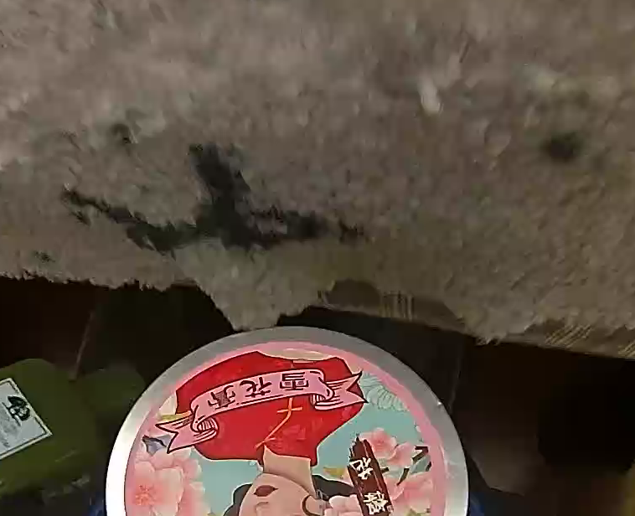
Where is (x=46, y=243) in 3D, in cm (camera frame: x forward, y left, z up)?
(19.5, 11.3, 0.9)

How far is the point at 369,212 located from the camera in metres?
0.127

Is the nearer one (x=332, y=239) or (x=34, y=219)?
(x=332, y=239)

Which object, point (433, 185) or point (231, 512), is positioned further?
point (433, 185)

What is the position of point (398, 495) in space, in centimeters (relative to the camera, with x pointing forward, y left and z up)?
(8.1, -1.4, -4.0)

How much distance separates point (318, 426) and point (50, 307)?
1.668ft

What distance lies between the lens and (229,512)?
0.079 m

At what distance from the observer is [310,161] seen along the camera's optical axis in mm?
115

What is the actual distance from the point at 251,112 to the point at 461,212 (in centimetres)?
5.2

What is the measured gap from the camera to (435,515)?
0.257 feet

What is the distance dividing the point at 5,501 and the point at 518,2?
0.166 metres

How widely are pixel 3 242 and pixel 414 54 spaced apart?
0.646 ft

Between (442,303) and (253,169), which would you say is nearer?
(253,169)

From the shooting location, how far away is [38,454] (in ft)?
0.418

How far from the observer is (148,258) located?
7.56 inches

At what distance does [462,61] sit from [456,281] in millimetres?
75

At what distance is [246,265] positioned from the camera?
161 millimetres

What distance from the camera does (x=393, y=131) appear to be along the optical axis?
0.100 m

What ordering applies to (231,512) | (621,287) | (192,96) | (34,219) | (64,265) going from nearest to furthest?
(231,512) < (192,96) < (621,287) < (34,219) < (64,265)

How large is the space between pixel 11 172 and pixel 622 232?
17.2cm

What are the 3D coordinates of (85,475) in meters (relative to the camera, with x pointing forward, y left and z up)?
(0.135, 0.070, -0.065)

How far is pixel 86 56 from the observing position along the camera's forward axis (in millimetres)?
96

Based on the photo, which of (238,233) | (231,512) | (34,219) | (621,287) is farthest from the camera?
(34,219)
